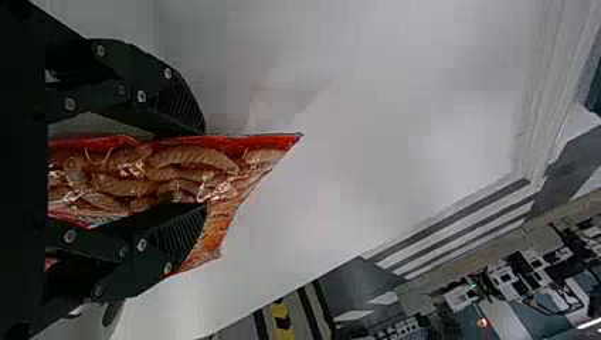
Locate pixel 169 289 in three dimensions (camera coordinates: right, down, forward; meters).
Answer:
(-0.197, 0.176, 0.444)

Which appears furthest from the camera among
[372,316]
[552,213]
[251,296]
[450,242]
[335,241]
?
[372,316]

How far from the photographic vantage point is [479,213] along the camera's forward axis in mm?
3758

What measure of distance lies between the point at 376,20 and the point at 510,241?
7116 mm

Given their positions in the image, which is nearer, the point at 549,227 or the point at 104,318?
the point at 104,318

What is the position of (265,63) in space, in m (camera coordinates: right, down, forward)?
(-0.027, -0.071, 0.207)

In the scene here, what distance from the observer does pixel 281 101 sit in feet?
0.783

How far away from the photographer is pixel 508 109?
1.212ft

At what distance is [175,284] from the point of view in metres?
0.436

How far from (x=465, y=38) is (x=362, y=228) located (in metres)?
0.334

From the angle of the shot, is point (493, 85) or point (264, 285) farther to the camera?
point (264, 285)

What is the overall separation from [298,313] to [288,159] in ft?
8.104

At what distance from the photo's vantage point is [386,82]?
26.2 centimetres

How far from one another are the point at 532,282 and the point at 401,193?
32.374ft

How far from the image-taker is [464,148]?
412mm

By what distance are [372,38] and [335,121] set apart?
0.080 m

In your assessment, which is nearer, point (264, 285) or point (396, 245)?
point (264, 285)

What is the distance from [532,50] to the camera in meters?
0.292

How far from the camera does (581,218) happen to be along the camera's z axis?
19.895 ft

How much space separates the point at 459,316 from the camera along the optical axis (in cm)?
1290.7

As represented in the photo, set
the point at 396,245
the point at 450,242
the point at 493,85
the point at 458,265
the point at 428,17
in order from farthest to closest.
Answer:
1. the point at 458,265
2. the point at 450,242
3. the point at 396,245
4. the point at 493,85
5. the point at 428,17

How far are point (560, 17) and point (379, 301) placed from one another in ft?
23.953

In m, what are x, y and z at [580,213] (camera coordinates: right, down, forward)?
(5.352, 0.868, 5.940)
